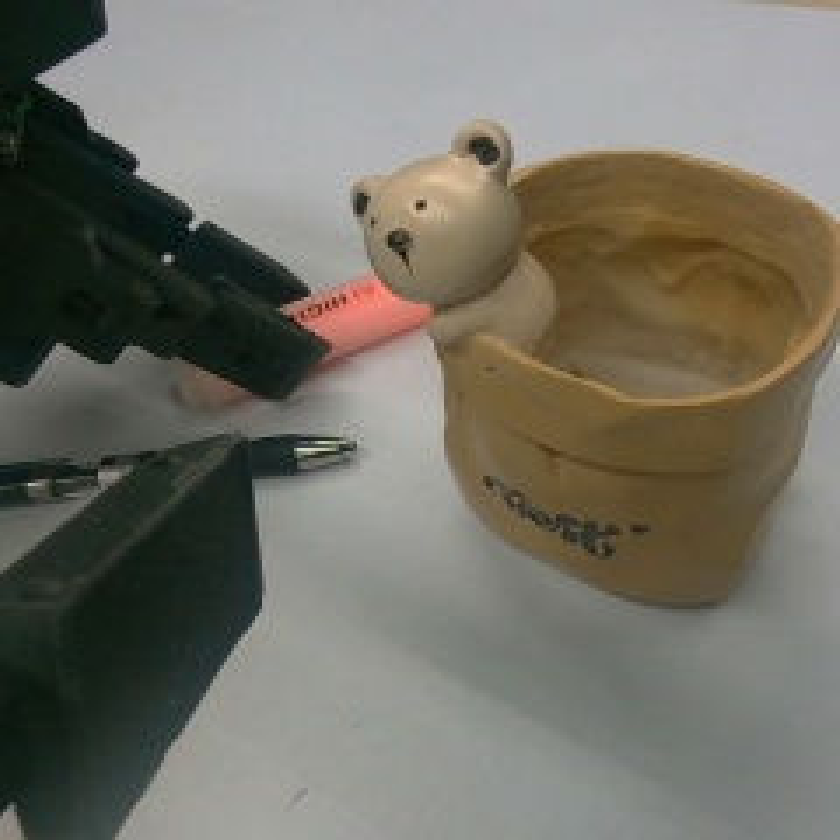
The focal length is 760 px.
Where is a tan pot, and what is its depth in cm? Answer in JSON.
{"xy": [652, 435], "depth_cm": 12.5}
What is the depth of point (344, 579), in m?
0.194
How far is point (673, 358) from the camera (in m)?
0.202
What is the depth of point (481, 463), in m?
0.162
